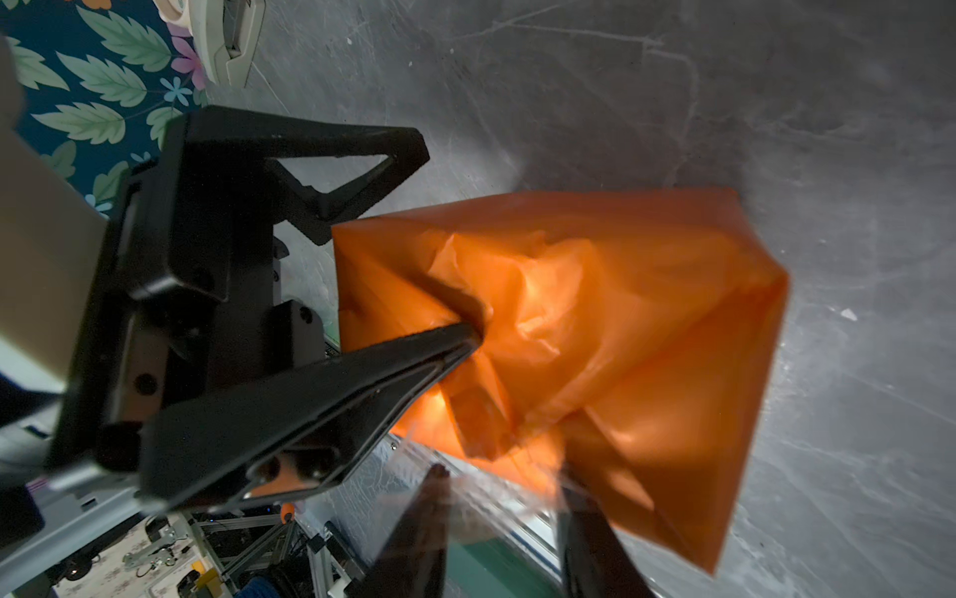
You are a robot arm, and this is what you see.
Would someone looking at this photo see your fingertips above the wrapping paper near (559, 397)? No.
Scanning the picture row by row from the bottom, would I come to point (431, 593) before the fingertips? Yes.
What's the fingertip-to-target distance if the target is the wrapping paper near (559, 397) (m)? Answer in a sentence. The distance from the fingertips to the wrapping paper near (559, 397) is 0.031 meters.
